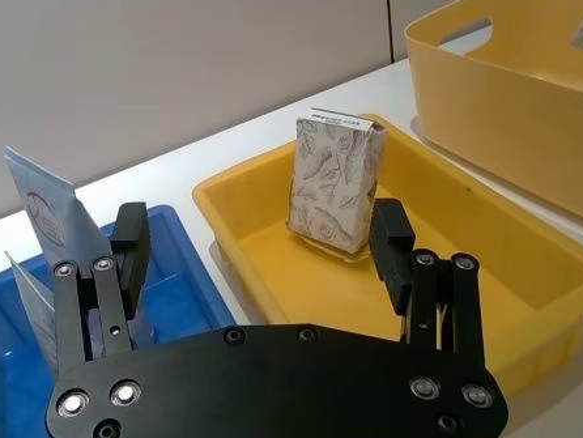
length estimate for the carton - 0.11 m
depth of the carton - 0.40 m
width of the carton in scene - 0.07 m
